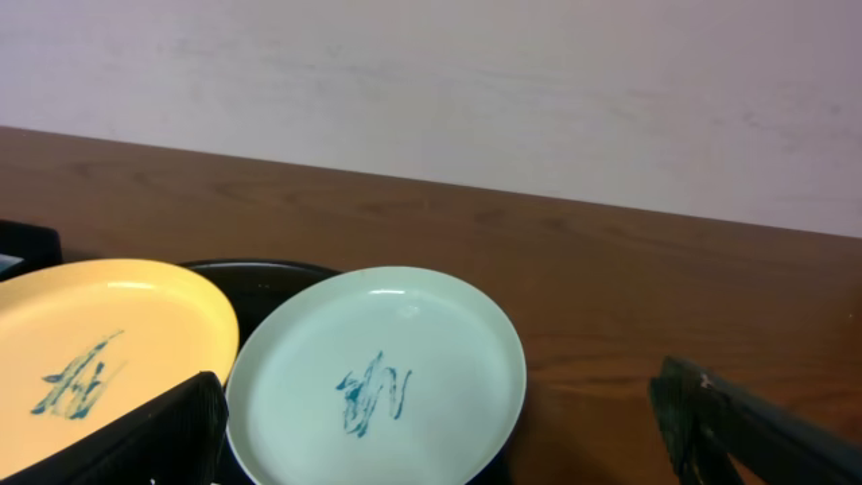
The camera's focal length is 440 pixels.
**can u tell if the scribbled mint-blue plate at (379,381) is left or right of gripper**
Left.

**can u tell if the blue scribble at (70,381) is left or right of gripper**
Left.

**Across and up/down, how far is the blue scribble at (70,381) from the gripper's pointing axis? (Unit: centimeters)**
22 cm left; 11 cm down.

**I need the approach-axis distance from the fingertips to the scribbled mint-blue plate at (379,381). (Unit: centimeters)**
14 cm.

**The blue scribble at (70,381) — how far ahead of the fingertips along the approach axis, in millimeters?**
129 mm.

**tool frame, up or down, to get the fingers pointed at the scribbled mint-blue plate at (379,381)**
Down.

